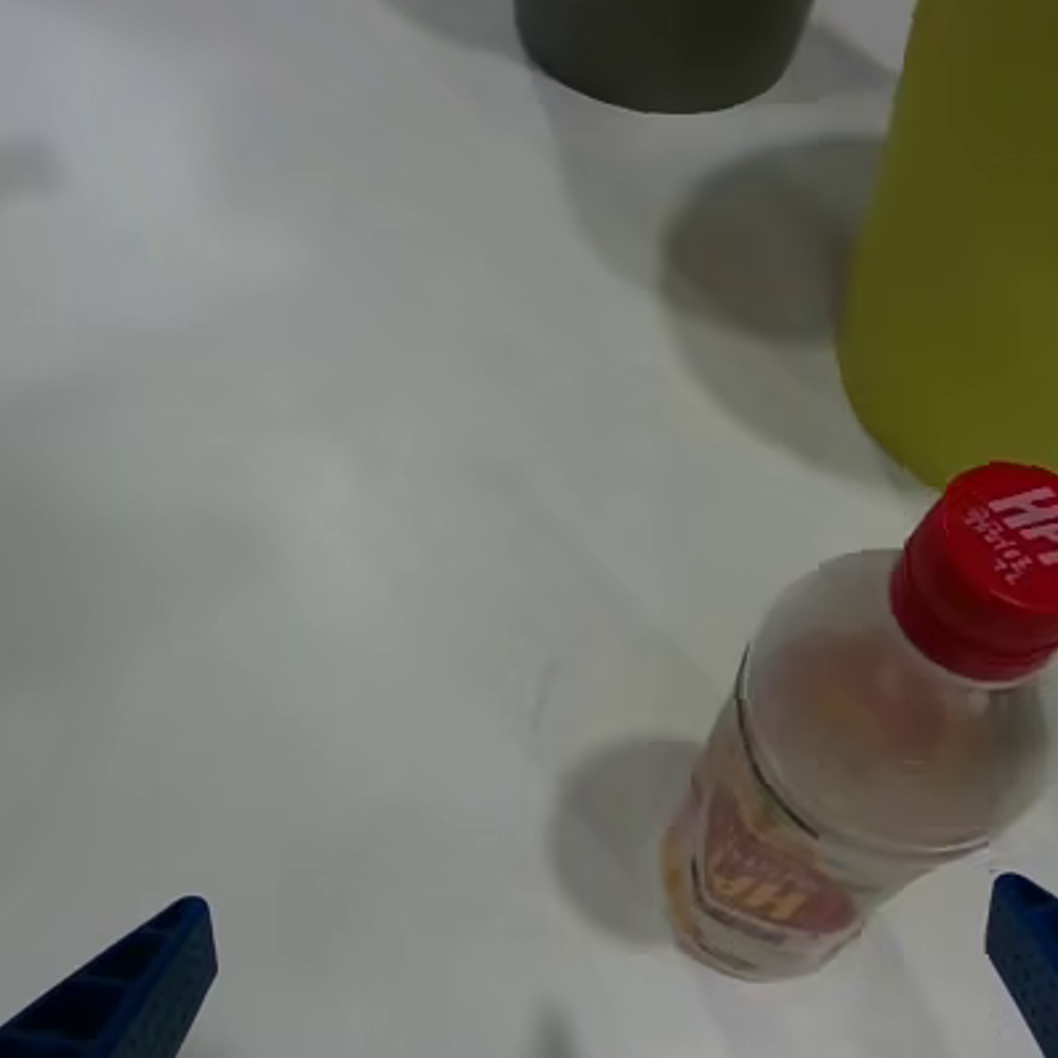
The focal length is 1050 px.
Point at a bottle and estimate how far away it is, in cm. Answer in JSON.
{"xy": [865, 729], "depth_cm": 19.4}
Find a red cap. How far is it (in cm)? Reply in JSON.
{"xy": [998, 570], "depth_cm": 16.1}
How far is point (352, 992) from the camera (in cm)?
31.9
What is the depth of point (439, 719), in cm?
36.6
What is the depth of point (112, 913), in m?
0.324
